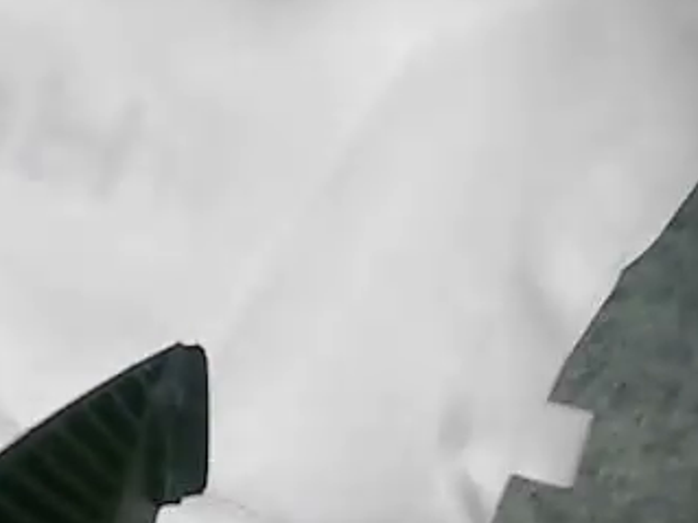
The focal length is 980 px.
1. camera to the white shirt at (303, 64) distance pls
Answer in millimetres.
181mm
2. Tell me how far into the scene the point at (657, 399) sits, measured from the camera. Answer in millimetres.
202mm
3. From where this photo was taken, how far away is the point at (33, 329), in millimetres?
203mm
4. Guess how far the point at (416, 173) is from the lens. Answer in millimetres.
187mm
